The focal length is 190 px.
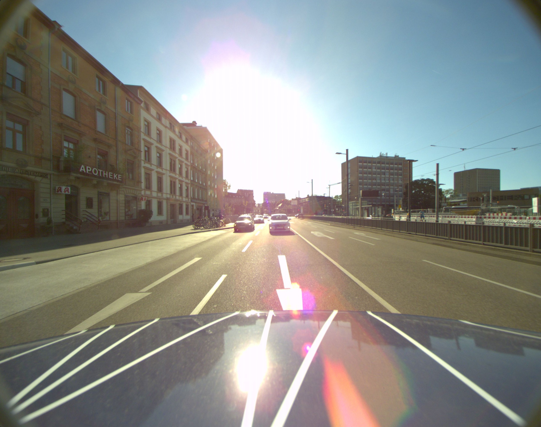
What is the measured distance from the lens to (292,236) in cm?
1306

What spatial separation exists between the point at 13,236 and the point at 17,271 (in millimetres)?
10949

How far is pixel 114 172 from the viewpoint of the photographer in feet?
60.2

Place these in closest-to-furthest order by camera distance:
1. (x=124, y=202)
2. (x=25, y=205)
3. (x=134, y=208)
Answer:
(x=25, y=205) → (x=124, y=202) → (x=134, y=208)

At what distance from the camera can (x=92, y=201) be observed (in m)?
16.7

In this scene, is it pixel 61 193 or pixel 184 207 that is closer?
pixel 61 193

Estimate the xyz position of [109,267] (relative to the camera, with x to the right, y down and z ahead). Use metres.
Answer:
(-5.32, 1.70, 6.22)

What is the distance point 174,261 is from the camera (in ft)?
23.3

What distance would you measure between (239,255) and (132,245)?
6.12 m

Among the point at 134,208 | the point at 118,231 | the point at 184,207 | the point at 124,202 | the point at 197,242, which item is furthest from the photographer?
the point at 184,207

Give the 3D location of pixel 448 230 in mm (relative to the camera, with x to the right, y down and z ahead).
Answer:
(8486, 717, 9134)

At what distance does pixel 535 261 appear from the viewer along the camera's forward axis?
5.96m

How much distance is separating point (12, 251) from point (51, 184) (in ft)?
24.0

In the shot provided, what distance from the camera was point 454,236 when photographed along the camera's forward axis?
29.1 feet

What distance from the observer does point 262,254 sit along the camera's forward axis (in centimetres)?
772

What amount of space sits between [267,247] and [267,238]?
295cm

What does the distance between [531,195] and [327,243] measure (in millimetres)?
79006

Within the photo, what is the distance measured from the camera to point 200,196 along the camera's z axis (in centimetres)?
4232

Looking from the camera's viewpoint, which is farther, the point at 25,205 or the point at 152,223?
the point at 152,223

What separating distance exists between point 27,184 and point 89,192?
389 centimetres

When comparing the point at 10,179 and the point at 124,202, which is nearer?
the point at 10,179

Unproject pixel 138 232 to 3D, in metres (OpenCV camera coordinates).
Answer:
(-12.20, 1.51, 17.35)

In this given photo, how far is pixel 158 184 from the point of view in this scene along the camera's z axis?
1085 inches
